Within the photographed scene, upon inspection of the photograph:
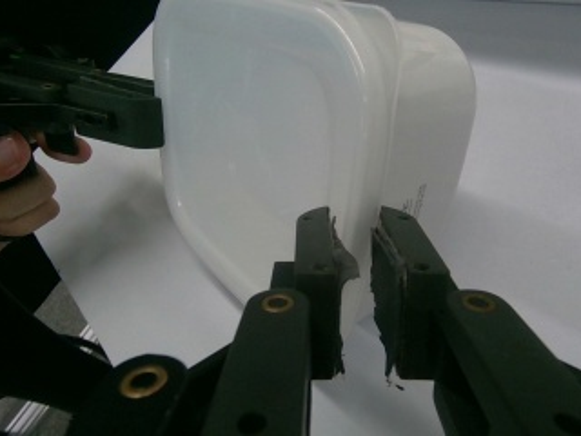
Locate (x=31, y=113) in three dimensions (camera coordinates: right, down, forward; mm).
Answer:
(-122, -49, 194)

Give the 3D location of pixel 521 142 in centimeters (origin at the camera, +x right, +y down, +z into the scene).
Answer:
(10.8, -3.5, 17.6)

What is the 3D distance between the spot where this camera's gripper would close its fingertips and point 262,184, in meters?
0.06

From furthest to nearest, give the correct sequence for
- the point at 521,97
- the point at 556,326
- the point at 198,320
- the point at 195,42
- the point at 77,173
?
1. the point at 77,173
2. the point at 198,320
3. the point at 521,97
4. the point at 195,42
5. the point at 556,326

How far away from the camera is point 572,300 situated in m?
0.14

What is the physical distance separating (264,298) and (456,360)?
0.04m

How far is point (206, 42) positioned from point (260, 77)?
0.04 meters

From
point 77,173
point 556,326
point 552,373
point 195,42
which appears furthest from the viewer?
point 77,173

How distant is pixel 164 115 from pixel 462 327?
0.18 meters

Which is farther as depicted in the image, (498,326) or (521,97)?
(521,97)

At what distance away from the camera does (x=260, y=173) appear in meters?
0.16

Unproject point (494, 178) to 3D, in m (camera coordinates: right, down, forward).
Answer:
(0.094, -0.018, 0.175)

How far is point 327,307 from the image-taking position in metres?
0.07

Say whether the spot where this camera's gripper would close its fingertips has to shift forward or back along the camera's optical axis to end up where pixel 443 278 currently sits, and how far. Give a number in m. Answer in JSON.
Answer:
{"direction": "back", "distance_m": 0.040}

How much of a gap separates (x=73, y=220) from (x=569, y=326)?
1.147 ft

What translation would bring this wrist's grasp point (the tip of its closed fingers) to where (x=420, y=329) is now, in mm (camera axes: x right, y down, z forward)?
(8, 15, -37)

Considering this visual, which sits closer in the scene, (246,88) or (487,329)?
(487,329)

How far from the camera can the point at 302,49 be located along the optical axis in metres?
0.10

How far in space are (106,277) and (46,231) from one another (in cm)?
11.0

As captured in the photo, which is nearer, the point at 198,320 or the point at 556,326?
the point at 556,326

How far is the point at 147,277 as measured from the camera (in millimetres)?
263

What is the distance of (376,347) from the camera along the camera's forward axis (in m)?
0.17

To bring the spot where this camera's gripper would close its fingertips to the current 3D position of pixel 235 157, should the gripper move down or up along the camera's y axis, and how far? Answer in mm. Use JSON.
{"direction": "up", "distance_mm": 32}

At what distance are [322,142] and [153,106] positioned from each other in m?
0.12

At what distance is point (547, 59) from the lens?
18.8 cm

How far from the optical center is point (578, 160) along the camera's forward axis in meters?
0.16

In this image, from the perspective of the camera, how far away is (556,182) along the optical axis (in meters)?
0.16
